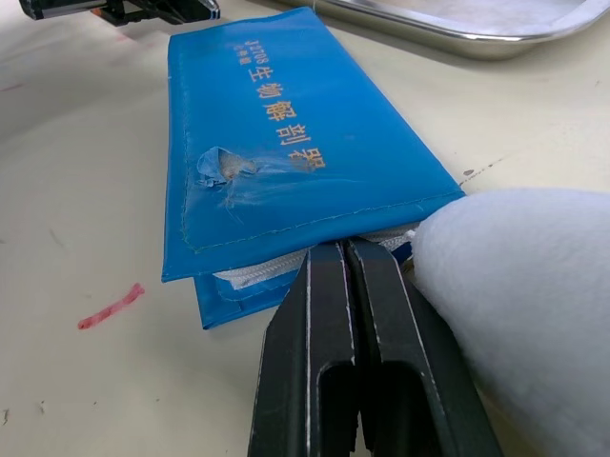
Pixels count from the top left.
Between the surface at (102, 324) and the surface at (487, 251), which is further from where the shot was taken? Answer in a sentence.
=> The surface at (102, 324) lies farther out.
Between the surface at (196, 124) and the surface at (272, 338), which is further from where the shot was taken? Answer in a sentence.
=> The surface at (196, 124) lies farther out.
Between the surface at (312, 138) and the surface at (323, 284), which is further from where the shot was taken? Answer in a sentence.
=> The surface at (312, 138) lies farther out.
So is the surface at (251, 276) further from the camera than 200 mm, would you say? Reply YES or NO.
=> NO
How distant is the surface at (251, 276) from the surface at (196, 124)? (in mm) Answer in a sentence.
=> The distance is about 65 mm.
